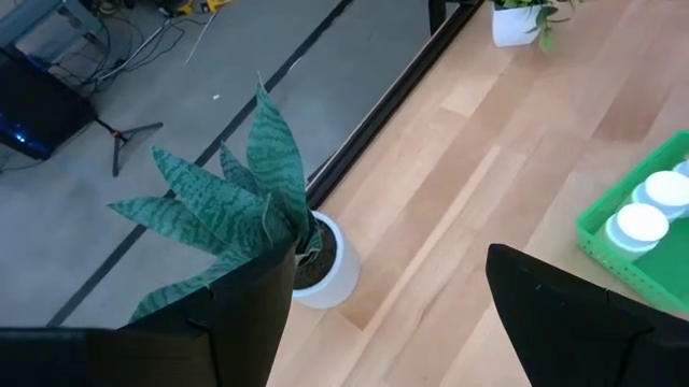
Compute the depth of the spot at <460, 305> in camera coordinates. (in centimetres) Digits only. 37.6
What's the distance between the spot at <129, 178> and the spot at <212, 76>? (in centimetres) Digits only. 79.5
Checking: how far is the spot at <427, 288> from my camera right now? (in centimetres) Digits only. 39.3
